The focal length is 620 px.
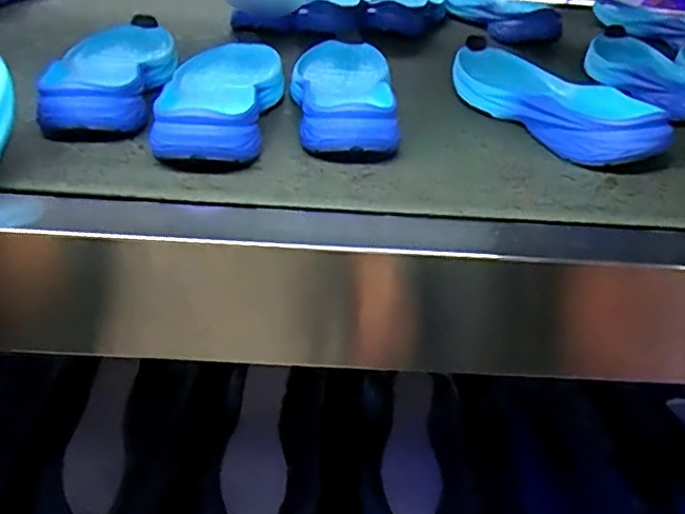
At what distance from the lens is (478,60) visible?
23.90 inches

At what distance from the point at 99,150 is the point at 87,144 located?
10 mm

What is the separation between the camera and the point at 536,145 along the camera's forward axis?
50.8 cm

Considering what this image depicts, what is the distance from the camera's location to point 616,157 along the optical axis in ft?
1.506

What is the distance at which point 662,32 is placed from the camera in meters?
0.768

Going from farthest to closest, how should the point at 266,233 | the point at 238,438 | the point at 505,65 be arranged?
1. the point at 238,438
2. the point at 505,65
3. the point at 266,233

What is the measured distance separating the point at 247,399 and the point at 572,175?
1.445ft

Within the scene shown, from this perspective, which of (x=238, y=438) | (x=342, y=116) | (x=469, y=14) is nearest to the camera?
(x=342, y=116)

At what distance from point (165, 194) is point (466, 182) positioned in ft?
0.691

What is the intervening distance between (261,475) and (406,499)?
16.5 cm

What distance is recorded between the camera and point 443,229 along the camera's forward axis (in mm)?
383

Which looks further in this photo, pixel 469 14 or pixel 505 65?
pixel 469 14

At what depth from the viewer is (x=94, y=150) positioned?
0.427 meters

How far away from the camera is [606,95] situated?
530 mm

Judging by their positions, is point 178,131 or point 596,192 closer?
point 178,131

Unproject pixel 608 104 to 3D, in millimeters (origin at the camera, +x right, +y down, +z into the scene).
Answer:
(222, -127, 516)

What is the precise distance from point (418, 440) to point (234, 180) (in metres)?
0.436

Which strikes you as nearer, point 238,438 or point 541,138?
point 541,138

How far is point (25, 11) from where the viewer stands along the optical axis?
63.6 centimetres

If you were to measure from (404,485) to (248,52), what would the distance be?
492 millimetres

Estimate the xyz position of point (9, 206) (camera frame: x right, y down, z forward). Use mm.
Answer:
(-199, -30, 370)

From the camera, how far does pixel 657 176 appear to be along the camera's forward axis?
1.550 feet

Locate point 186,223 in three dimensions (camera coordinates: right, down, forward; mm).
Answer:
(-91, -19, 360)
